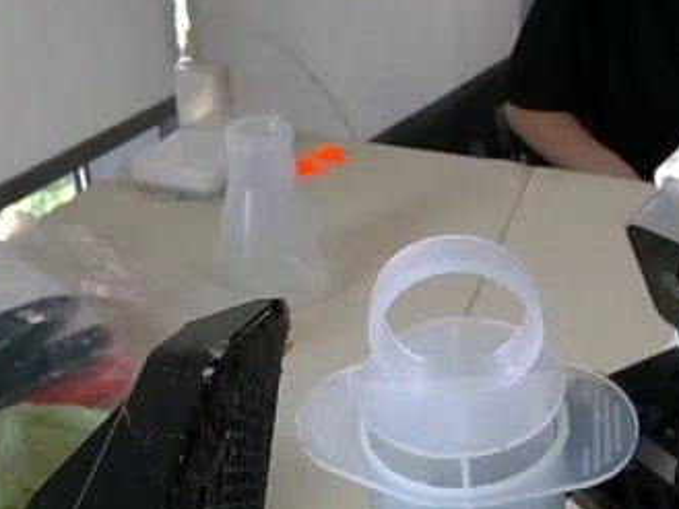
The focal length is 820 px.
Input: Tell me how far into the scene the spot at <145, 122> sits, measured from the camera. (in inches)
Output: It's roughly 44.9 in from the lens.
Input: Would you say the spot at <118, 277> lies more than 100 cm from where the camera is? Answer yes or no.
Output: no
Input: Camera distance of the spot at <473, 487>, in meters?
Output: Roughly 0.133 m.
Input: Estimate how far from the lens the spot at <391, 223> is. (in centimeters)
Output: Approximately 71.1 cm.
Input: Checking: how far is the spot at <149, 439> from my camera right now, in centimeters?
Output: The depth is 7.0 cm.
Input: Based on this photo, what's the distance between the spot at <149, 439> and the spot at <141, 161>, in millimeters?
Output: My estimate is 723 mm.
